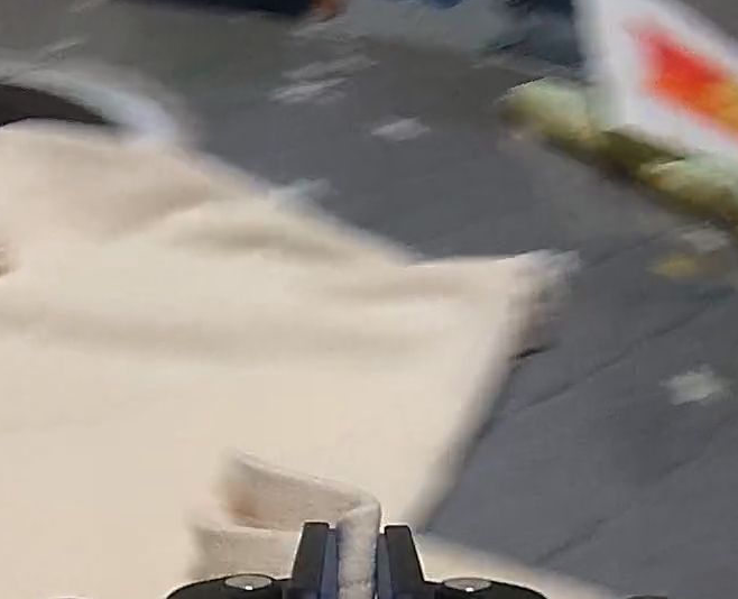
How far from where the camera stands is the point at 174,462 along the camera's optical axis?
8.93 inches

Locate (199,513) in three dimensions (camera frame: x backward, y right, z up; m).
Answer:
(-0.212, -0.045, -0.056)

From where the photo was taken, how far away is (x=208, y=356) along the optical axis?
267 millimetres

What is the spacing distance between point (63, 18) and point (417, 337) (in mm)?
456

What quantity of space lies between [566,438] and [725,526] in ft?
0.204

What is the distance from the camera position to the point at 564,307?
346 millimetres

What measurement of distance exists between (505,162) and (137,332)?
272mm

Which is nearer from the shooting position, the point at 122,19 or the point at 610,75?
the point at 610,75

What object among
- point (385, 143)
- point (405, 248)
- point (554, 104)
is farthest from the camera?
point (554, 104)

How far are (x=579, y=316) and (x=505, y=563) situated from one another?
14.5cm

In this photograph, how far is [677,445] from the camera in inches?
11.04

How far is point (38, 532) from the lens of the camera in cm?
19.6

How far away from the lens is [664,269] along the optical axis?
39.5cm

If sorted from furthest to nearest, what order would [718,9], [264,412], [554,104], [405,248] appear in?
[718,9]
[554,104]
[405,248]
[264,412]

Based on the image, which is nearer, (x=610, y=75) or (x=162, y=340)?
(x=162, y=340)

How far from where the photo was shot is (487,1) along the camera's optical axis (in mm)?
1750

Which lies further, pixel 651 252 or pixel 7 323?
pixel 651 252

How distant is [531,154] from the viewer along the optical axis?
490 millimetres

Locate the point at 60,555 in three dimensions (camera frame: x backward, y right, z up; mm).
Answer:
(-192, -78, -64)

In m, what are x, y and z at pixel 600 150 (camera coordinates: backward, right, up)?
(-0.499, 0.143, 0.093)

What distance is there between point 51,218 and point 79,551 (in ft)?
0.535

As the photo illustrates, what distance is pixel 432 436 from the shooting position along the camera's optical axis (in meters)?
0.250

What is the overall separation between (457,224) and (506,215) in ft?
0.111
